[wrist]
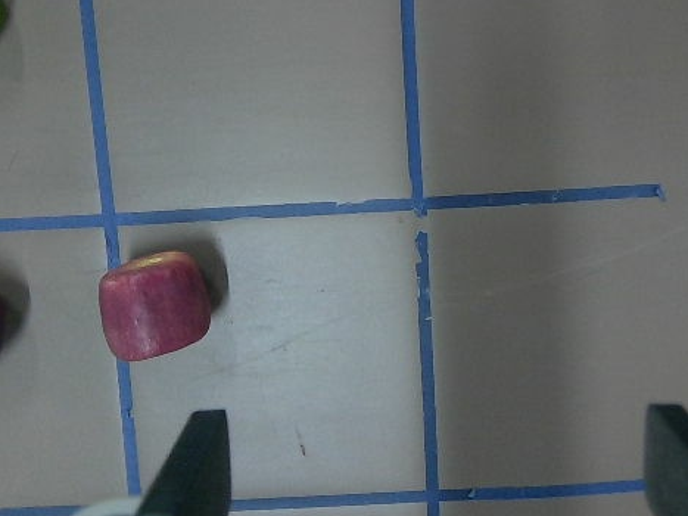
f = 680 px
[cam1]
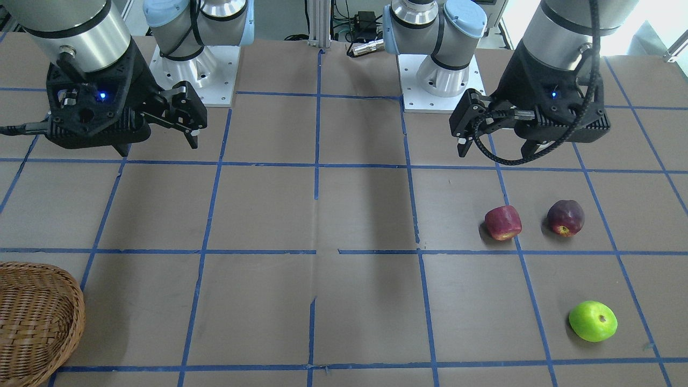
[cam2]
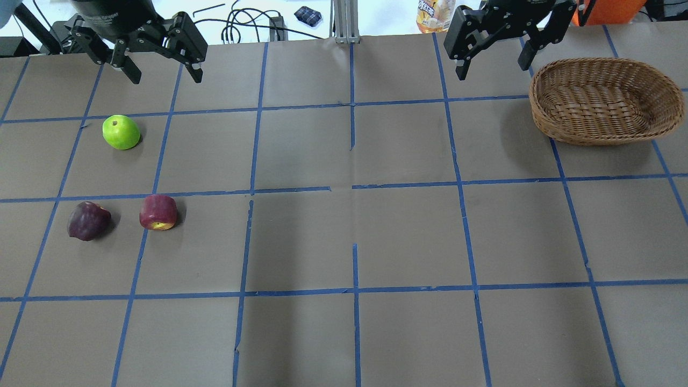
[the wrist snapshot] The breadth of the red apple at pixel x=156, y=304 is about 7.5 cm.
